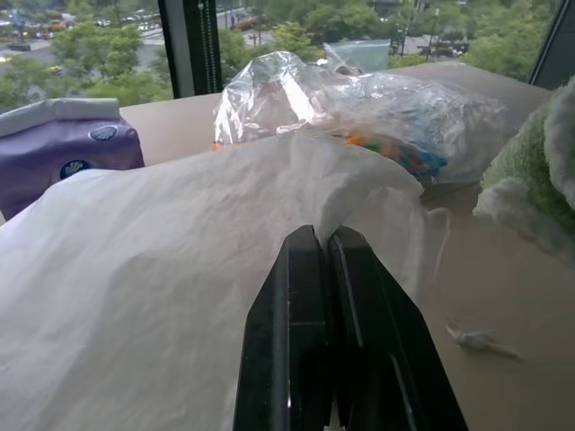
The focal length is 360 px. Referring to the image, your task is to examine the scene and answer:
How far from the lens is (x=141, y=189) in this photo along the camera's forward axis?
167 mm

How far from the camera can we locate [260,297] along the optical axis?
6.8 cm

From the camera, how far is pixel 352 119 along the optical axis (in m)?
0.364

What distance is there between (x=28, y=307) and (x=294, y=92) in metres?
0.324

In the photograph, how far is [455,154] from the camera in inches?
14.87

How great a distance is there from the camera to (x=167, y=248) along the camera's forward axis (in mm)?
125

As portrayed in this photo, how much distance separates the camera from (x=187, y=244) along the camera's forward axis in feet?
0.409

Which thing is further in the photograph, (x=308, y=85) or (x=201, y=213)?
(x=308, y=85)

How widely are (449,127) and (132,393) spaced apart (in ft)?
1.317

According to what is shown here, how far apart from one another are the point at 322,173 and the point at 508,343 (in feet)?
0.617

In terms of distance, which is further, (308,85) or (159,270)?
(308,85)

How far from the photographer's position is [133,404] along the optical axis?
0.091 m

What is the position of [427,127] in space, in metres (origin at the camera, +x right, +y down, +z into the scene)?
(0.145, -0.096, 0.372)

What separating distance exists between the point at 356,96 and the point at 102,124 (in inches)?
10.68

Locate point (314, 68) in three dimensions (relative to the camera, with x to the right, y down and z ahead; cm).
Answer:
(3.2, -18.3, 43.3)

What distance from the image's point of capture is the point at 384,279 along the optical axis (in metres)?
0.069

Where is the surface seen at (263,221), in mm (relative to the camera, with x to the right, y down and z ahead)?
(-9, 1, 124)

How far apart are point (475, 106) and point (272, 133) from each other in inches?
10.27

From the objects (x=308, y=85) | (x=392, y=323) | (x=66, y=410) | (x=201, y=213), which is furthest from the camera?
(x=308, y=85)

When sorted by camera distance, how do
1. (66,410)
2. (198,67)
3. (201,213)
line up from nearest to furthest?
(66,410) < (201,213) < (198,67)

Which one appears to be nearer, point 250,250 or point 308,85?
point 250,250

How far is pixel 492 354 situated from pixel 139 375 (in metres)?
0.205

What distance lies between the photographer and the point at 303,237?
81 mm
